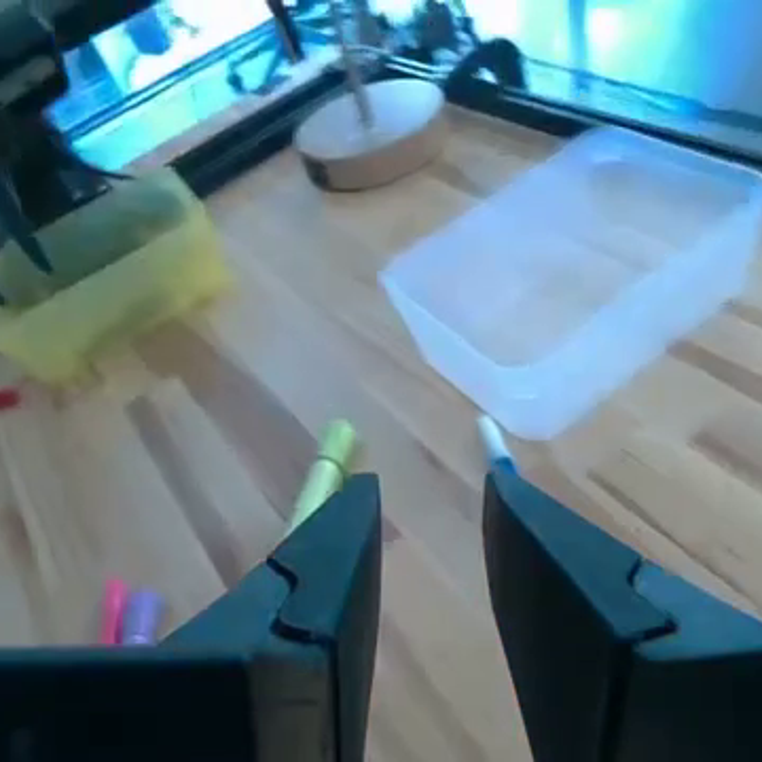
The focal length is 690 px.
To get the purple marker at pixel <144, 602> sliding toward the blue-ended marker at pixel <494, 443>, which side of it do I hit, right or left, camera view?
(a) right
(b) left
b
If pixels are streamed from the bottom row upward, does the blue-ended marker at pixel <494, 443> arrive before the purple marker at pixel <144, 602>?
(a) no
(b) yes
a
Which side of the frame, right or left, would you cut away to lose the blue-ended marker at pixel <494, 443> while keeping the purple marker at pixel <144, 602>?
(a) left
(b) right
b
